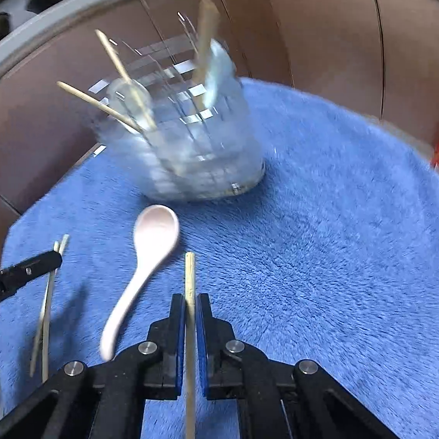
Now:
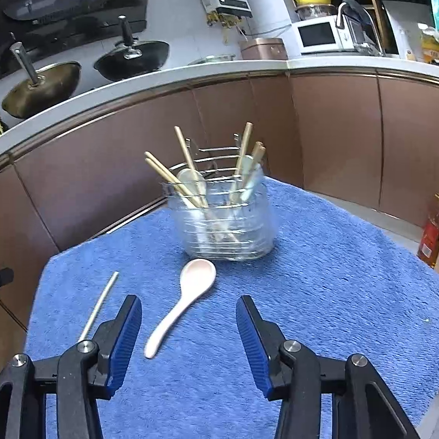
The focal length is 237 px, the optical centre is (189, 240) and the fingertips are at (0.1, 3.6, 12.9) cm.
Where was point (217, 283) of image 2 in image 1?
[187, 237]
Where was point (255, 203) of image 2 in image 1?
[227, 111]
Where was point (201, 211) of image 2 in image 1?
[146, 137]
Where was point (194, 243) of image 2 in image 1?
[150, 182]
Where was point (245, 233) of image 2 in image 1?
[216, 159]
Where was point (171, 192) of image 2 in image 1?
[104, 117]
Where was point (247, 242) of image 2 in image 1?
[221, 171]
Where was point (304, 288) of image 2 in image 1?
[316, 241]
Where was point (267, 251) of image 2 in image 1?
[256, 180]
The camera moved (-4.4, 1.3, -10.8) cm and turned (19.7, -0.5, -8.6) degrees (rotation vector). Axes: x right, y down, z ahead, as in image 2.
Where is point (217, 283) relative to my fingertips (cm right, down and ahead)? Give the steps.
Same point in image 1: (187, 237)
Lens distortion: small
Corrected for the turn = (187, 237) rotated by (-19.7, 0.5, 8.6) degrees = (183, 321)
Disparity in y = 321 - 283 = 38 px
Pixels from centre = 321 - 240 = 81 px
Depth = (focal length × move down - pixels from centre × move ahead) / disparity = (237 × 1.3 - 81 × (-10.8)) / 38 = (308.1 - (-874.8)) / 38 = 1182.9 / 38 = 31.1 cm
Right of the camera = (x - centre x) × depth / focal length = (217 - 189) × 31.1 / 237 = 3.7 cm
Down from the camera = (y - centre y) × depth / focal length = (283 - 240) × 31.1 / 237 = 5.6 cm
Offset = (right, down, depth) - fingertips = (3.7, 5.6, 31.1) - (0.1, 3.6, 12.9) = (3.6, 2.0, 18.2) cm
Would closing now pinch that exact spot? no
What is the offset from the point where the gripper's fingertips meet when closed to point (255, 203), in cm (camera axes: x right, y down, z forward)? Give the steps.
Same point in image 1: (227, 111)
Lens distortion: noticeable, but triangulation still works here
Corrected for the turn = (227, 111) rotated by (-19.7, 0.5, 8.6) degrees = (236, 209)
Disparity in x = 236 - 255 = -19 px
Pixels from centre = 236 - 189 = 47 px
Depth = (focal length × move right - pixels from centre × move ahead) / disparity = (237 × (-4.4) - 47 × (-10.8)) / (-19) = (-1042.8 - (-507.6)) / (-19) = -535.2 / (-19) = 28.2 cm
Right of the camera ≈ 8.2 cm
Down from the camera ≈ -4.5 cm
Offset = (right, down, depth) - fingertips = (8.2, -4.5, 28.2) - (0.1, 3.6, 12.9) = (8.1, -8.1, 15.3) cm
Would closing now pinch that exact spot? no
